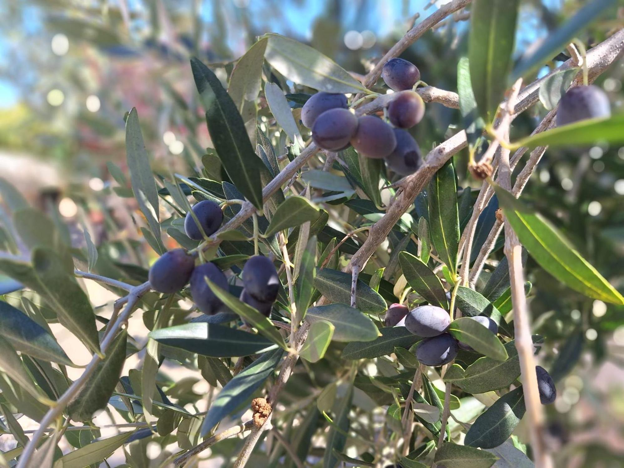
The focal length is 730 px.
what length is the narrow pointed leaf at (228,134) Approx. 3 inches
Which has the larger depth value, the cluster of olives at (446,342) or the dark purple olive at (582,104)? The cluster of olives
Tell me the actual length of the cluster of olives at (446,342). Approx. 3 inches
